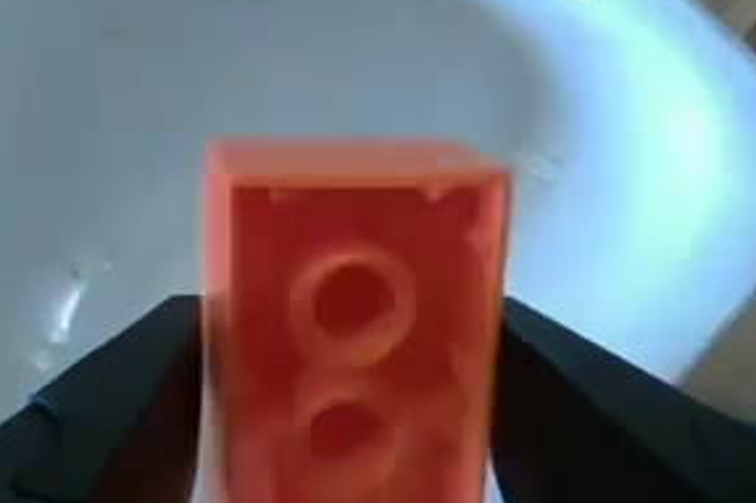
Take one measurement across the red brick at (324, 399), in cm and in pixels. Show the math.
True span ≈ 2.9 cm
Edge pixels: (212, 397), (491, 403)
Apparent span = sqrt((491 - 212)^2 + (403 - 397)^2) = 279 px
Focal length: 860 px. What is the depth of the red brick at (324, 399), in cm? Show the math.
Distance from the camera = focal length * true span / apparent span = 860 * 2.9 / 279 = 8.9 cm
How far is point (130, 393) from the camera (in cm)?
7.7
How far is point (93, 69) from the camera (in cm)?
18.3
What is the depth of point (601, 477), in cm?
7.4
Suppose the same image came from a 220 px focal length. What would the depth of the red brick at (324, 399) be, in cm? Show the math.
Distance from the camera = focal length * true span / apparent span = 220 * 2.9 / 279 = 2.3 cm
